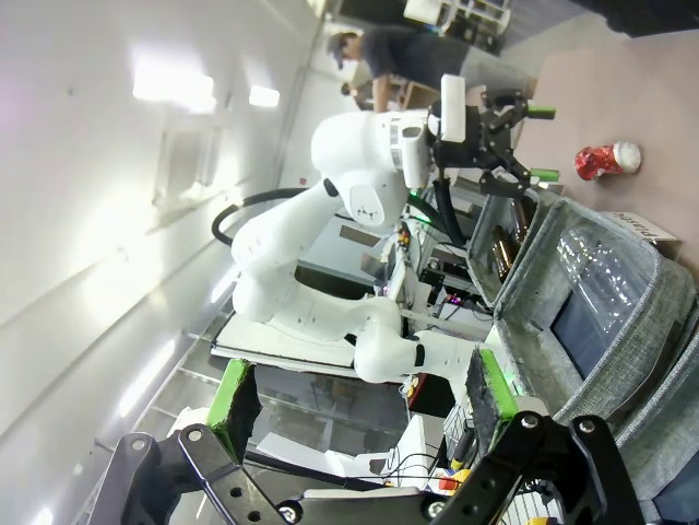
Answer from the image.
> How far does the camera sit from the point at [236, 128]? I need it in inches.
It's 145.2 in away.
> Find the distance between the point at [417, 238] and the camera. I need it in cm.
Estimated at 243.5 cm.
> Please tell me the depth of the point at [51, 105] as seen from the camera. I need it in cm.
Close to 154.5 cm.
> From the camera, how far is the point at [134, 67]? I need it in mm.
Its depth is about 2089 mm.
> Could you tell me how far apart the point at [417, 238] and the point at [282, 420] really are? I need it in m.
Just about 2.126 m.
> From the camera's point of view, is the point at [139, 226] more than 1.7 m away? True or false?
True
